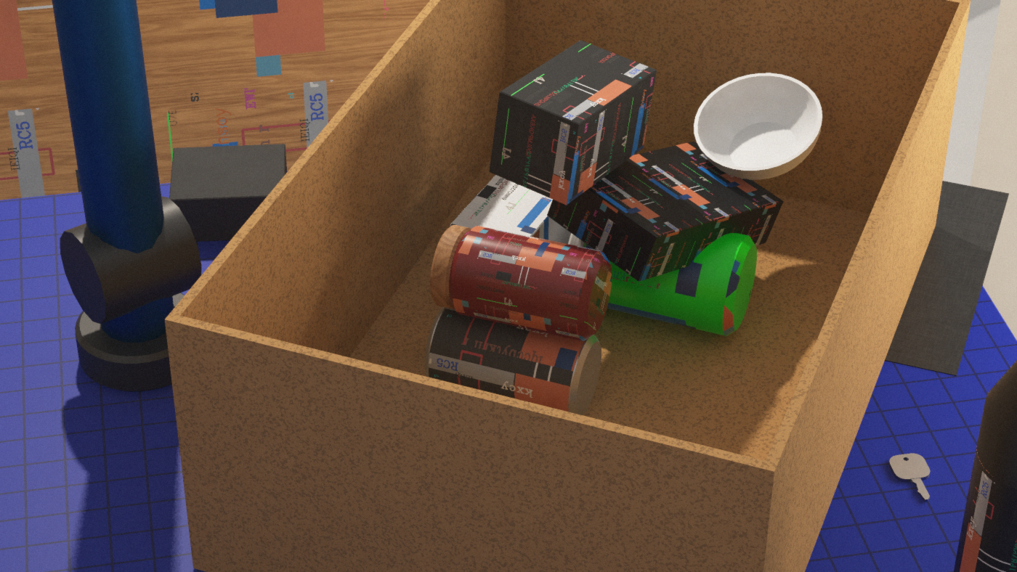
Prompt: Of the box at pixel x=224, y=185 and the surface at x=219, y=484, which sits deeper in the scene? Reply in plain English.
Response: The box at pixel x=224, y=185.

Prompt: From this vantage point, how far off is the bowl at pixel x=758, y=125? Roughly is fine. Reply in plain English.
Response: About 1.8 metres from the camera.

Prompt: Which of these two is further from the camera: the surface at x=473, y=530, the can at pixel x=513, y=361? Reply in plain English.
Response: The can at pixel x=513, y=361 lies farther out.

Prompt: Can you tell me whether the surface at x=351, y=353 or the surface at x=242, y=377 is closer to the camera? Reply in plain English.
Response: Going with the surface at x=242, y=377.

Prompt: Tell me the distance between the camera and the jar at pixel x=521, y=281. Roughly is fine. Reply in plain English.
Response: The depth is 1.5 metres.

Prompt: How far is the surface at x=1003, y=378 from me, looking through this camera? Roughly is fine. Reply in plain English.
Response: 1.3 metres, roughly.

